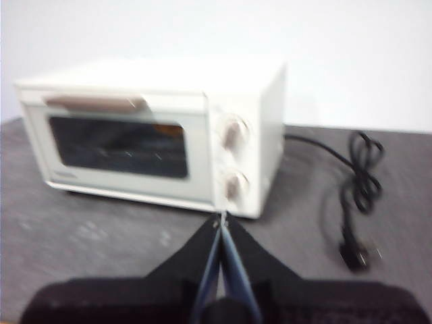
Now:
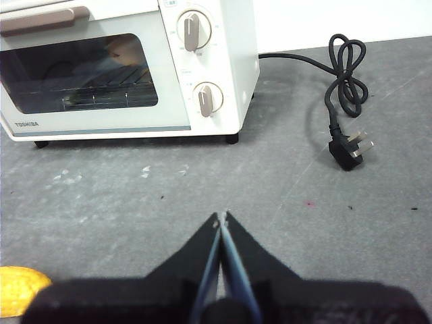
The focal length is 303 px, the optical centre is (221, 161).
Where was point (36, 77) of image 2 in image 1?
[84, 139]
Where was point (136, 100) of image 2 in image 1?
[167, 172]
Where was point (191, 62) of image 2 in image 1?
[225, 155]
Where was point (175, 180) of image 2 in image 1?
hidden
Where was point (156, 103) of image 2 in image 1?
[185, 178]
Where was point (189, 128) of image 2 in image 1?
[211, 204]
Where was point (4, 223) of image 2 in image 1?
[32, 273]
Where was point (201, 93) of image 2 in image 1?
[229, 181]
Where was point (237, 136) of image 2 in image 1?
[254, 216]
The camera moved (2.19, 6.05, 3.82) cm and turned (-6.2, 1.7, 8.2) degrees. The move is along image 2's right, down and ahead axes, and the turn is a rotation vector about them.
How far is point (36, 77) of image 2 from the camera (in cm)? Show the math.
Same point in image 1: (84, 139)
Lens distortion: small
With the camera's turn undone = (84, 139) rotated by (6.2, -1.7, -8.2) degrees = (67, 126)
Parallax in y = 126 - 77 = 49 px
Pixels from centre = 126 - 161 = -35 px
Depth = (focal length × move down - pixels from centre × move ahead) / parallax = (303 × 6.05 - (-35) × 3.82) / 49 = (1833.15 - (-133.7)) / 49 = 1966.85 / 49 = 40.1 cm
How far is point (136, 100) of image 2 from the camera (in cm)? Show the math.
Same point in image 1: (167, 172)
Lens distortion: small
With the camera's turn undone = (167, 172) rotated by (6.2, -1.7, -8.2) degrees = (157, 148)
Parallax in y = 148 - 100 = 48 px
Pixels from centre = 148 - 161 = -13 px
Depth = (focal length × move down - pixels from centre × move ahead) / parallax = (303 × 6.05 - (-13) × 3.82) / 48 = (1833.15 - (-49.66)) / 48 = 1882.81 / 48 = 39.2 cm
